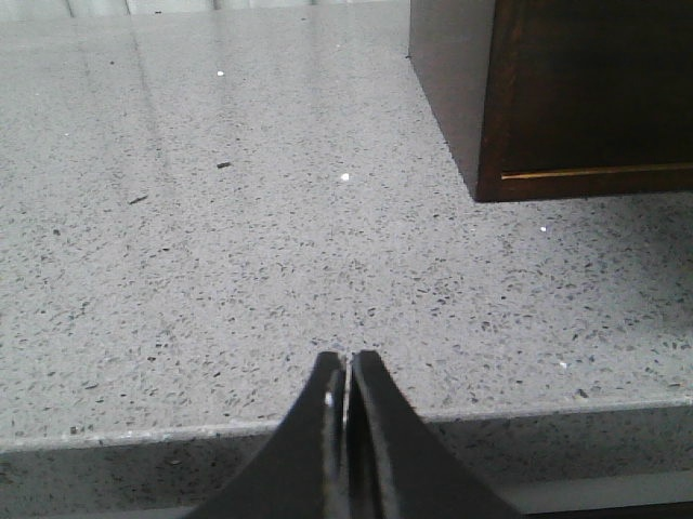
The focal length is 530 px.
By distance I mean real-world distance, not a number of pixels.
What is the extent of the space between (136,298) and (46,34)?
0.545 meters

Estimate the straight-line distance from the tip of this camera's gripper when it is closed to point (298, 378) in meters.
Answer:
0.068

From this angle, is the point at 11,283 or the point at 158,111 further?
the point at 158,111

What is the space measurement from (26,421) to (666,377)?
0.675 ft

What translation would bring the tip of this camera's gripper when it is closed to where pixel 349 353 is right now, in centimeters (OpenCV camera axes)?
(0.1, 0.8, 7.2)

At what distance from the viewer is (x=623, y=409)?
16.5cm

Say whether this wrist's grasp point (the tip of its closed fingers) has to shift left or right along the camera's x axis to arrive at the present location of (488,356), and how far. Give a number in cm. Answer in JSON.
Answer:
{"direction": "right", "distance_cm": 4.9}

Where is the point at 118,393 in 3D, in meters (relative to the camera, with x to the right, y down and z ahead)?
(-0.076, 0.052, 0.180)

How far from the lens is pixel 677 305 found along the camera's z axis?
7.85 inches

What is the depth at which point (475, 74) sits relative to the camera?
0.247 meters

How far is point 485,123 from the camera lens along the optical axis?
0.789 ft

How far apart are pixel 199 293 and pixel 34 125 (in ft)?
0.827

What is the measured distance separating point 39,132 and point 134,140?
0.250 feet

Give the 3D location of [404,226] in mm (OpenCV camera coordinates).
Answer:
(27, -5, 252)

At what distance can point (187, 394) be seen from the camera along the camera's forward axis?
0.178 m

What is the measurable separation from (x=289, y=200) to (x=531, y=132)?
0.400 ft

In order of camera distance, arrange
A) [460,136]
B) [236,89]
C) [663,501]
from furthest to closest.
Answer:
[236,89] → [460,136] → [663,501]

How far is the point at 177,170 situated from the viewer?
315mm

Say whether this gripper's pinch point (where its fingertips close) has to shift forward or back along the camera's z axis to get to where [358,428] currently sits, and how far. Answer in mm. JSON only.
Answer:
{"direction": "back", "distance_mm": 25}

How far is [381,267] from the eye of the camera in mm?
227

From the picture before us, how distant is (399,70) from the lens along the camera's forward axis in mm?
447

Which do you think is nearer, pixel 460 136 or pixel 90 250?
pixel 90 250

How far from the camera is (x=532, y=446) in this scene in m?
0.172

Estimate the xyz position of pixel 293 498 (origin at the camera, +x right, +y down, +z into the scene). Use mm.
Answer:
(-6, 31, 64)

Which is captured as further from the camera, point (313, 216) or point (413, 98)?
point (413, 98)

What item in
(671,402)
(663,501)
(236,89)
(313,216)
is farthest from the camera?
(236,89)

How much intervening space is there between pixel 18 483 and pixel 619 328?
0.208 meters
